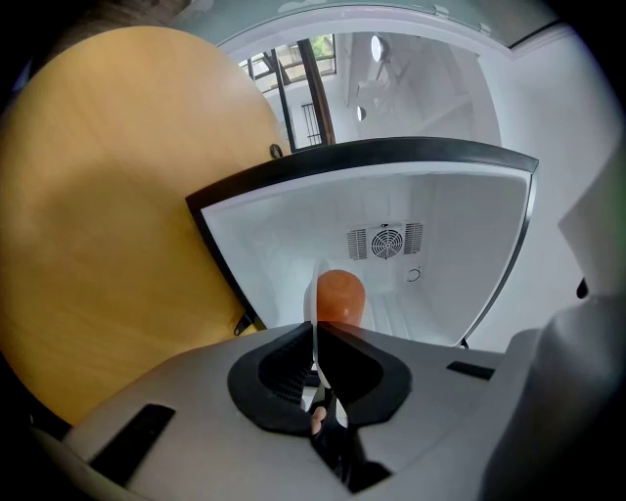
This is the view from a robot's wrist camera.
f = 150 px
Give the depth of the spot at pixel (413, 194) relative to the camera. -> 284 mm.
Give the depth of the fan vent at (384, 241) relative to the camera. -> 349 mm.
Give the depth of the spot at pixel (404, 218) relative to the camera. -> 315 mm.
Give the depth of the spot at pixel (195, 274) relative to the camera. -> 173 mm.
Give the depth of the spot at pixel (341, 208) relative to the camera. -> 327 mm.
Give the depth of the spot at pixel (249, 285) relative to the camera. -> 216 mm.
